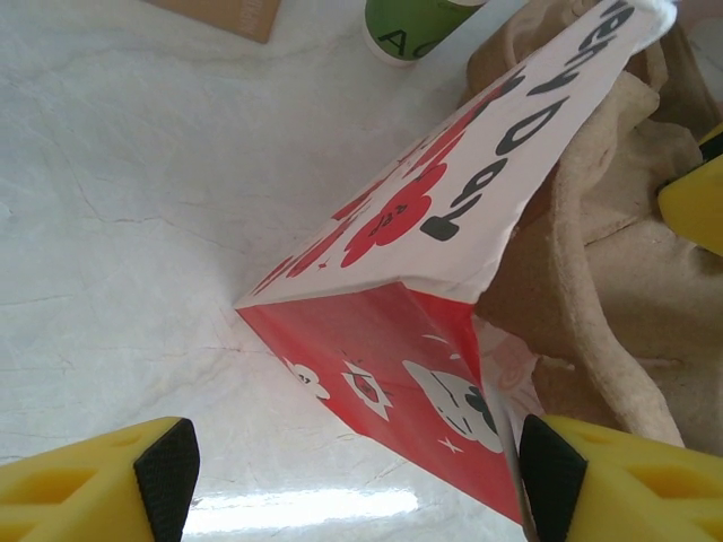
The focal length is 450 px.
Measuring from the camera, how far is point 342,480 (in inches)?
12.47

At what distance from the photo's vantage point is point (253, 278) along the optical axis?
31.1 centimetres

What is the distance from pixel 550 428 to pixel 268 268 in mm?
256

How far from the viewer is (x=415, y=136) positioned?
1.233 feet

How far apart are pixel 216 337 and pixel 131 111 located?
0.530 feet

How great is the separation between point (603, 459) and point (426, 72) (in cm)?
38.1

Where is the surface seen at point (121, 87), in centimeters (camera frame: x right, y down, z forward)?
(-15.6, -12.4, 29.4)

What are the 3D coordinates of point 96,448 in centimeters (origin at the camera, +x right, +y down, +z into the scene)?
(-4.4, 3.0, 7.4)

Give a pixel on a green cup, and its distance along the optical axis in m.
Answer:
(412, 20), 0.315 m

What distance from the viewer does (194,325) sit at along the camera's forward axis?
0.961ft

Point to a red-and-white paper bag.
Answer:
[429, 226]

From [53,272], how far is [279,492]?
0.662 ft

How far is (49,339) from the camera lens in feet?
0.858

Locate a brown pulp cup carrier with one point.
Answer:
(610, 260)

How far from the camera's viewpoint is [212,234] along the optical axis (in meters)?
0.304

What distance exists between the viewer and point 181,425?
0.086m

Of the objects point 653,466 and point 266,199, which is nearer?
point 653,466

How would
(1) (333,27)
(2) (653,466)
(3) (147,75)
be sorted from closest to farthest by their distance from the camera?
(2) (653,466), (3) (147,75), (1) (333,27)

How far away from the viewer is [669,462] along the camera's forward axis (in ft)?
0.225
